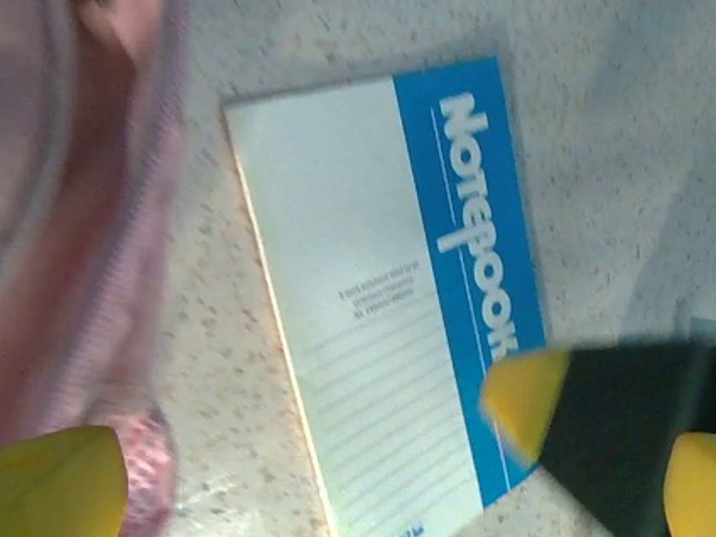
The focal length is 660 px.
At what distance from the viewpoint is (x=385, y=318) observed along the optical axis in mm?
270

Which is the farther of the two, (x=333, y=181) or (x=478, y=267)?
(x=478, y=267)

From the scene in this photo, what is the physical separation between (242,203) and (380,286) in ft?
0.225

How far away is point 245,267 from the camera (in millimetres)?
233

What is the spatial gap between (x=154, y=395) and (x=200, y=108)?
95 millimetres

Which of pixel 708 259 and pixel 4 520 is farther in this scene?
pixel 708 259

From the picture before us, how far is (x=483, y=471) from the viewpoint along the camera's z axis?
30.7 centimetres

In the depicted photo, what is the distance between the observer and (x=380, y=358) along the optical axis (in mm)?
269

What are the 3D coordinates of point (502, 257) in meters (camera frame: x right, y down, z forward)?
(0.068, -0.005, 0.308)

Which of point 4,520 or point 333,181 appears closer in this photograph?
point 4,520

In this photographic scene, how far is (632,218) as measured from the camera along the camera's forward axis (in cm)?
37.0

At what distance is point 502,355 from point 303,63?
16.3 cm

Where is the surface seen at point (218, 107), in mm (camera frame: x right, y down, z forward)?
(-47, -55, 223)

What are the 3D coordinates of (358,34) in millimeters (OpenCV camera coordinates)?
(0, -92, 254)

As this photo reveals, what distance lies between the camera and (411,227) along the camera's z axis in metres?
0.275

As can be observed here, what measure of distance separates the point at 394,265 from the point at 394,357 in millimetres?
38

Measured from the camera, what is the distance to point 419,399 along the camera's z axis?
282 millimetres

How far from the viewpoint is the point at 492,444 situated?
0.310 metres

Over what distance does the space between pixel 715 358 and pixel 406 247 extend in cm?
13.2

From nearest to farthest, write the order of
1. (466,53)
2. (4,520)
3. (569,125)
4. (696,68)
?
(4,520)
(466,53)
(569,125)
(696,68)

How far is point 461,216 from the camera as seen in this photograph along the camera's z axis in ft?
0.956

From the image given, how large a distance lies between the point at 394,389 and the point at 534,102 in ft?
0.509

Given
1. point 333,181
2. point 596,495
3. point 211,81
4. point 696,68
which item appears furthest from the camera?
point 696,68
